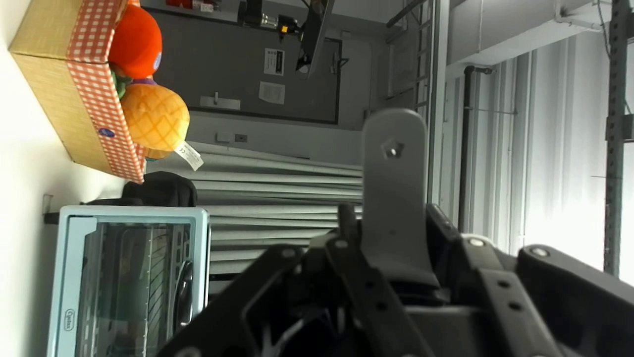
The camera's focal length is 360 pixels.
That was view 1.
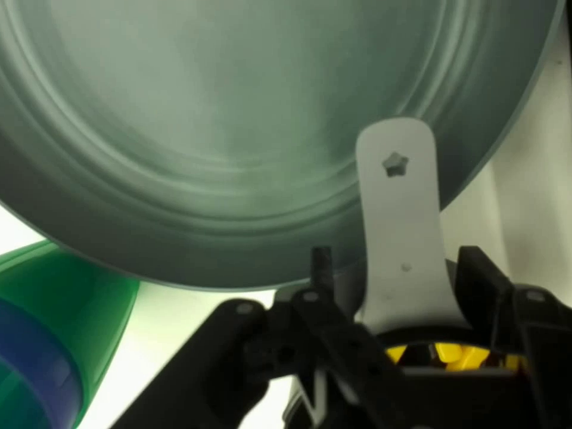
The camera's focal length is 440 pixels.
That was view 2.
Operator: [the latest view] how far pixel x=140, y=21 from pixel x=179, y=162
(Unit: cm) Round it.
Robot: 6
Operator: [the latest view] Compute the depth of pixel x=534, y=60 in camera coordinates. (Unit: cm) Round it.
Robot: 15
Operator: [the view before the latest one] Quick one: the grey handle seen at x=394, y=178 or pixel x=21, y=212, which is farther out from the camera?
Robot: pixel x=21, y=212
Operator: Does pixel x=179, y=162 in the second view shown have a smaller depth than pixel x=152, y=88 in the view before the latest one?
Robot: Yes.
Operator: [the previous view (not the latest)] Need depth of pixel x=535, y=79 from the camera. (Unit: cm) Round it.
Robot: 271
